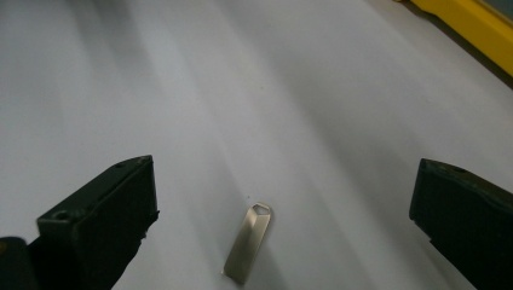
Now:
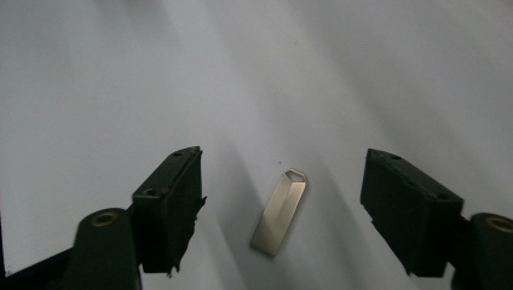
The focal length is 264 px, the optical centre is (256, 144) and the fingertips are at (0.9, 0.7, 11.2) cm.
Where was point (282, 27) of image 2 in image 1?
[250, 74]
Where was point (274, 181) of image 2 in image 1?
[243, 214]
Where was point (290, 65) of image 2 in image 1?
[257, 108]
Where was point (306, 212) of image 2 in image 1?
[271, 241]
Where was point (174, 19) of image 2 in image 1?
[156, 69]
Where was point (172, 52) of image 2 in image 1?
[153, 99]
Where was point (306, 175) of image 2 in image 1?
[272, 209]
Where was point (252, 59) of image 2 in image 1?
[223, 104]
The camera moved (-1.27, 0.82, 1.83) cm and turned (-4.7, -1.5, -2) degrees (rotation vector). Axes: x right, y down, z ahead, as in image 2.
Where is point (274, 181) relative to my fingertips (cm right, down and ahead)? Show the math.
Match in image 1: (243, 214)
Lens distortion: small
Without the rotation = (243, 214) rotated by (4.7, 1.5, 2) degrees = (248, 191)
Shift in x = 248 - 274 = -26 px
Pixels from centre = 248 - 256 = -8 px
Depth = (focal length · move right - pixels from centre · move ahead) / shift = (264 · (-1.27) - (-8) · 1.83) / (-26) = (-335.28 - (-14.64)) / (-26) = -320.64 / (-26) = 12.3 cm
Right of the camera = (x - centre x) · depth / focal length = (274 - 256) · 12.3 / 264 = 0.8 cm
Down from the camera = (y - centre y) · depth / focal length = (181 - 144) · 12.3 / 264 = 1.7 cm
From the fingertips = (right, down, depth) - fingertips = (0.8, 1.7, 12.3) - (0.9, 0.7, 11.2) = (-0.1, 1.0, 1.1) cm
Would the fingertips close on that exact spot? maybe
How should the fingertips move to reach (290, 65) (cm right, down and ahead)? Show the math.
Match in image 1: (257, 108)
Lens distortion: small
Without the rotation = (257, 108) rotated by (4.7, 1.5, 2) degrees = (266, 86)
Shift in x = 266 - 290 = -24 px
Pixels from centre = 266 - 256 = 10 px
Depth = (focal length · move right - pixels from centre · move ahead) / shift = (264 · (-1.27) - 10 · 1.83) / (-24) = (-335.28 - 18.3) / (-24) = -353.58 / (-24) = 14.7 cm
Right of the camera = (x - centre x) · depth / focal length = (290 - 256) · 14.7 / 264 = 1.9 cm
Down from the camera = (y - centre y) · depth / focal length = (65 - 144) · 14.7 / 264 = -4.4 cm
From the fingertips = (right, down, depth) - fingertips = (1.9, -4.4, 14.7) - (0.9, 0.7, 11.2) = (1.0, -5.1, 3.5) cm
Would the fingertips close on that exact spot? no
